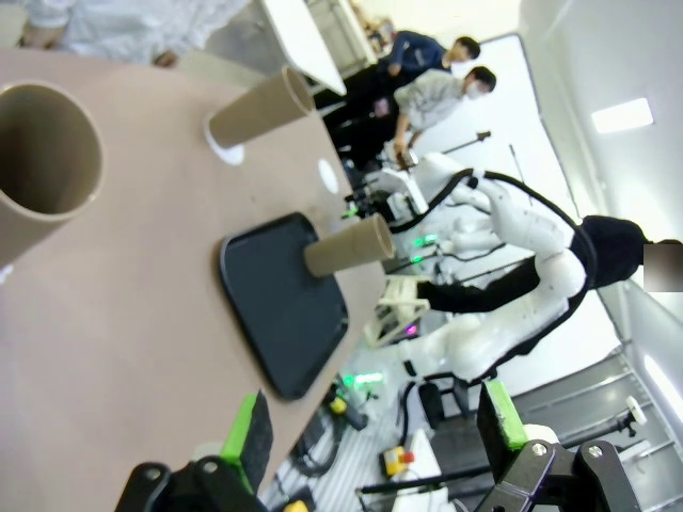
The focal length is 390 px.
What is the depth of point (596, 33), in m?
1.96
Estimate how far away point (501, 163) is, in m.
2.97
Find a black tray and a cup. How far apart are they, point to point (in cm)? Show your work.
Black tray: pixel (292, 315), depth ≈ 64.6 cm
Cup: pixel (366, 242), depth ≈ 69.5 cm
Gap across the image ≈ 17.6 cm
Depth gap = 69.5 − 64.6 = 4.9 cm
Straight-line distance = √(gap across the image² + depth gap²) = √(17.6² + 4.9²) = 18.3 cm
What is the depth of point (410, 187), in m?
0.83
